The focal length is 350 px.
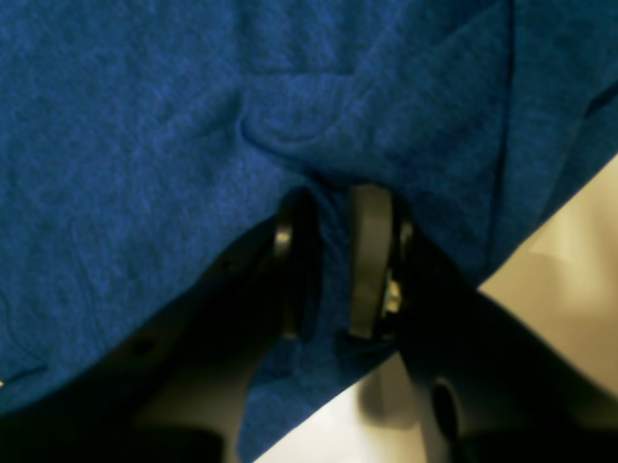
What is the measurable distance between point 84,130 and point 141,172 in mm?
25

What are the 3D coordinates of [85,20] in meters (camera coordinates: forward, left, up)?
(0.120, 0.072, 0.068)

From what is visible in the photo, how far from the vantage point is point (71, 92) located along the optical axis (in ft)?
0.409

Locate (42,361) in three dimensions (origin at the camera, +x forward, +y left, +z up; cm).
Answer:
(13.3, 9.4, -4.7)

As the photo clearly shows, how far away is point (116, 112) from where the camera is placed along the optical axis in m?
0.122

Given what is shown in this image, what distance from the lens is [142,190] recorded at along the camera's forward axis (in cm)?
12.0

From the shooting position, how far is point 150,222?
12.0cm

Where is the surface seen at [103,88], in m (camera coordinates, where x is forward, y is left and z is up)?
(0.122, 0.067, 0.047)

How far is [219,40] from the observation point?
11.1 centimetres

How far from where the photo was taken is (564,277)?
0.309 feet

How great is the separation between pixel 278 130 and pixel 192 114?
29 millimetres

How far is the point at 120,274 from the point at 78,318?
2.4 centimetres

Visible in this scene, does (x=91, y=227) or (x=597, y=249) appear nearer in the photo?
(x=597, y=249)

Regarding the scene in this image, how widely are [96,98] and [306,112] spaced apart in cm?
7.2

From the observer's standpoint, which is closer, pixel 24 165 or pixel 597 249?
pixel 597 249

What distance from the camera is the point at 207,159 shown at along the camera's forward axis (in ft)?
0.380

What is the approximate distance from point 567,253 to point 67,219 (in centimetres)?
16.1

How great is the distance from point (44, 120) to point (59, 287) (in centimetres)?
5.8

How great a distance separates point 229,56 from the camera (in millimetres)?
110

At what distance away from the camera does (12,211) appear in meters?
0.133

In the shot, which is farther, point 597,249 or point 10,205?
point 10,205
